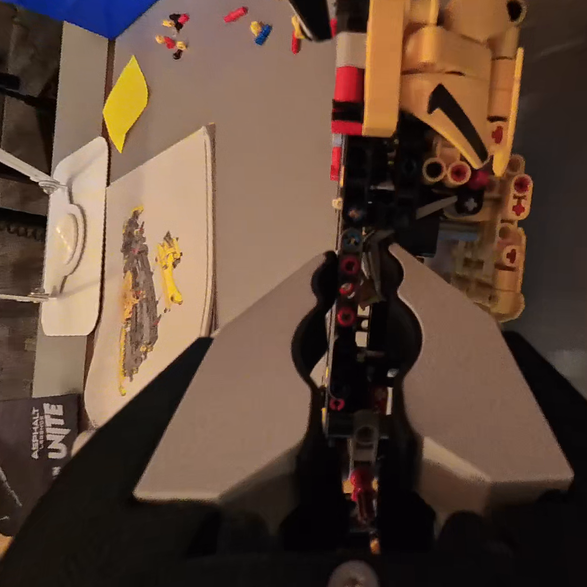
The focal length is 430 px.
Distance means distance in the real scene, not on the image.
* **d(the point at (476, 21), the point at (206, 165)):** 296 mm
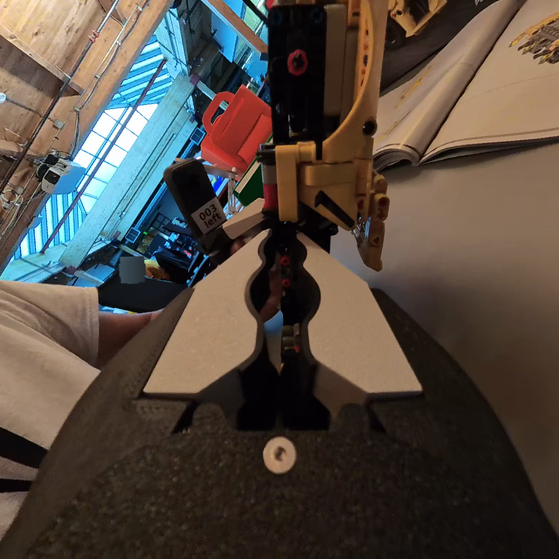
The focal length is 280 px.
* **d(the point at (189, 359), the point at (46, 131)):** 5852 mm
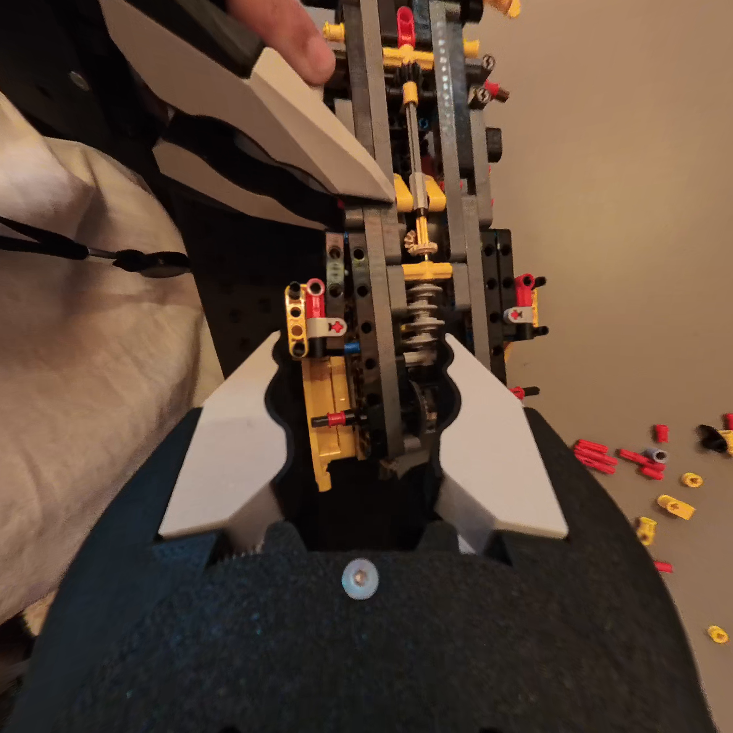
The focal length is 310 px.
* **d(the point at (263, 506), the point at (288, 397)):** 145 mm
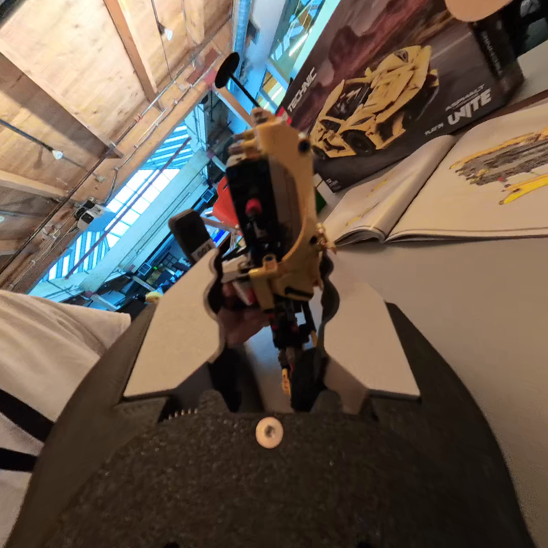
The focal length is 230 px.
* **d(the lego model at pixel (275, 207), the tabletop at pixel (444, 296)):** 179 mm
